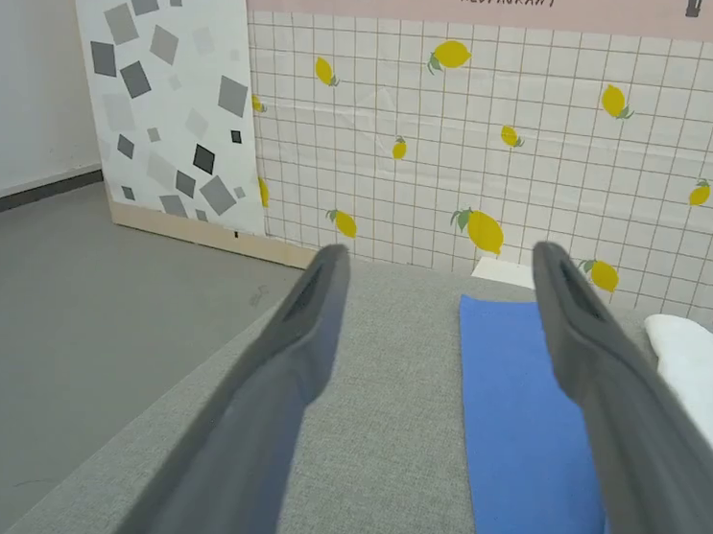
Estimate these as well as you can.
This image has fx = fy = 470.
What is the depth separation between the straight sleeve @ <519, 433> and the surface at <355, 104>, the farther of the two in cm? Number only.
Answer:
71.2
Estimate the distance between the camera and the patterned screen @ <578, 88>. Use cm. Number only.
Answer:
80.8
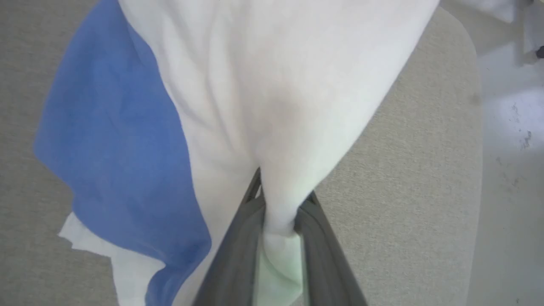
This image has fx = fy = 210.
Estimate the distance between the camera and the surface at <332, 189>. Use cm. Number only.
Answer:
18.8
